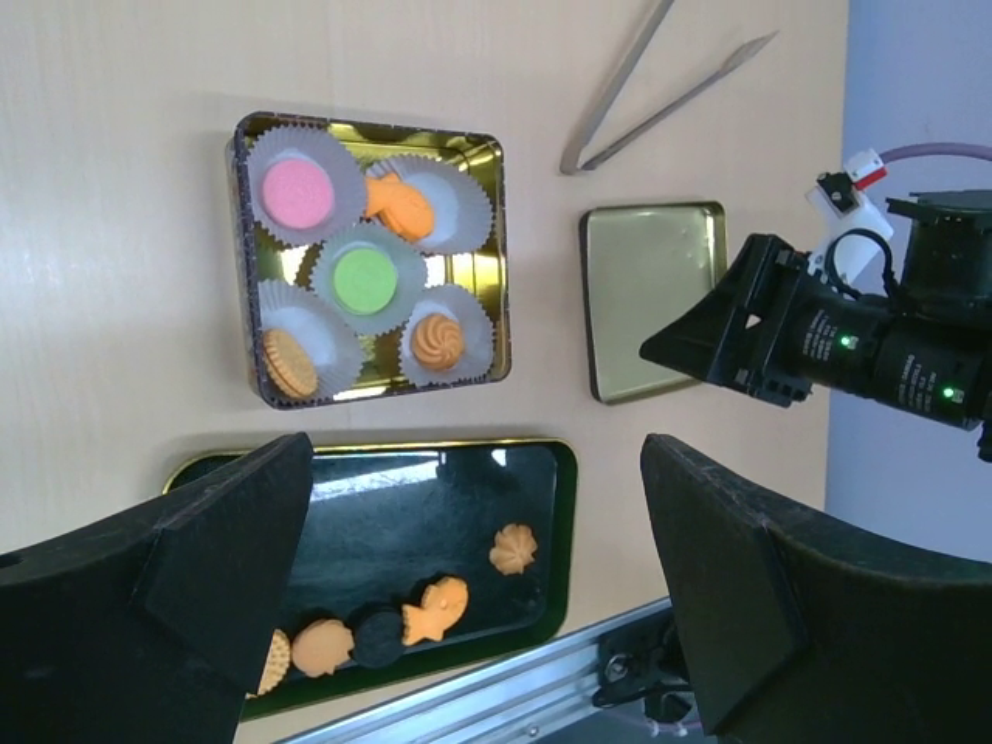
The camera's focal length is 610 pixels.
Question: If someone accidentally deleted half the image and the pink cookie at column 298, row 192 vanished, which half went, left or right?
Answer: left

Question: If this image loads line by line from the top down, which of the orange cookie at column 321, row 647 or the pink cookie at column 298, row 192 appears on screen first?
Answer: the pink cookie

